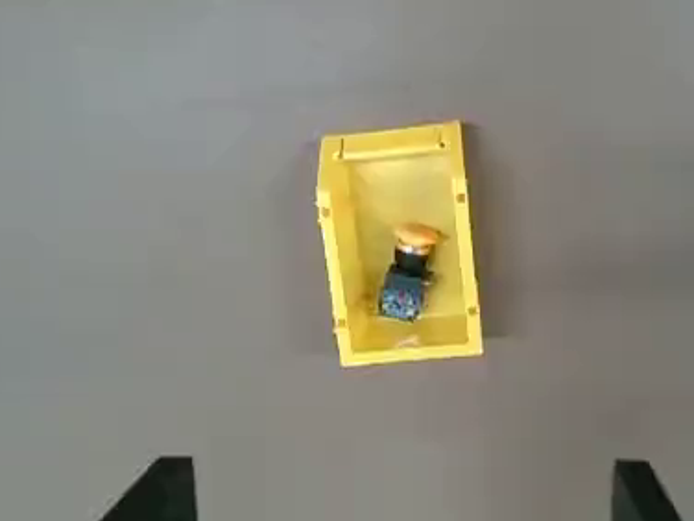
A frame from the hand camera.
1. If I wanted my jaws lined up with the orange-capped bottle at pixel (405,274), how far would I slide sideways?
left: 33mm
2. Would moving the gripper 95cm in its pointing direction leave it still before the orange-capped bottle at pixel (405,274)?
no
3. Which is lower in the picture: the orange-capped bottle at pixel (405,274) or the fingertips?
the fingertips
